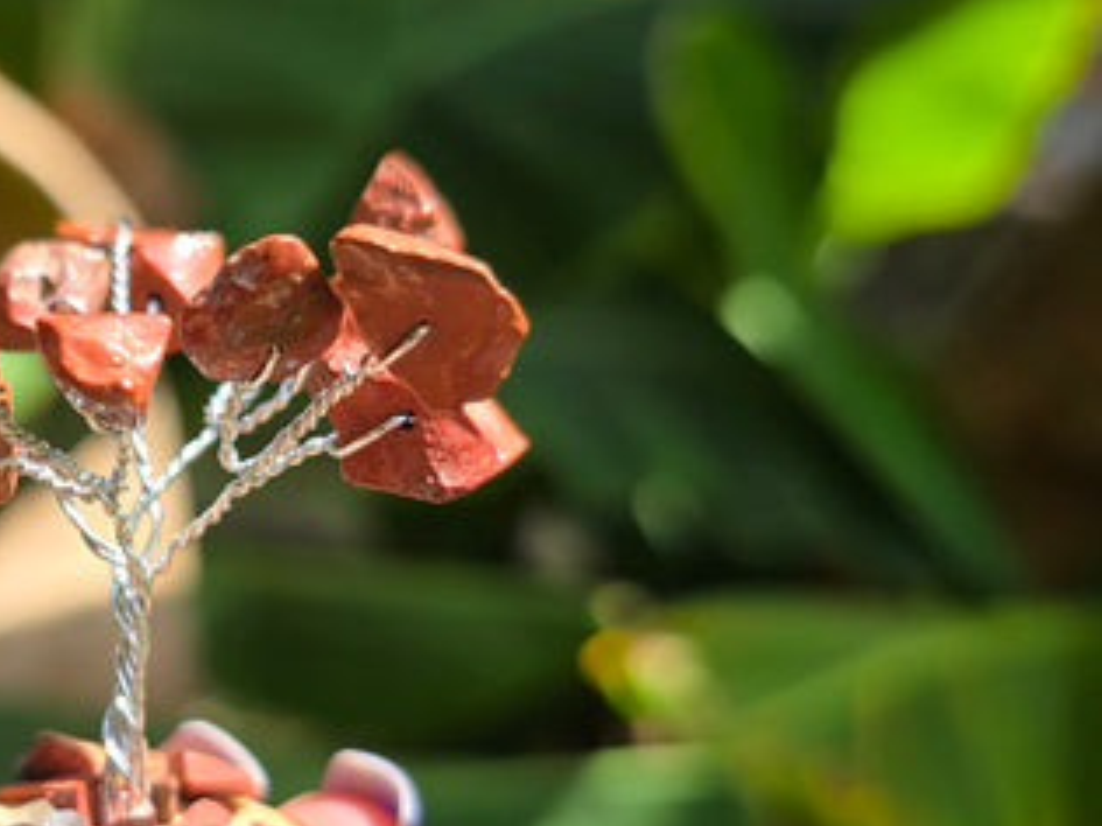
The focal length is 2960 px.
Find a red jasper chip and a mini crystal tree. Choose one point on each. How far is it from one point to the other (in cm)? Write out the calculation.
Red jasper chip: at (439, 302), depth ≈ 19.1 cm
Mini crystal tree: at (295, 379), depth ≈ 19.9 cm
Gap in the image plane ≈ 1.0 cm
Depth gap = 19.9 − 19.1 = 0.8 cm
Distance = √(gap in the image plane² + depth gap²) = √(1.0² + 0.8²) = 1.3 cm
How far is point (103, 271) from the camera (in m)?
0.20
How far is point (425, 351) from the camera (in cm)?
19.4
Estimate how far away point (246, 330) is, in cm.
19.5
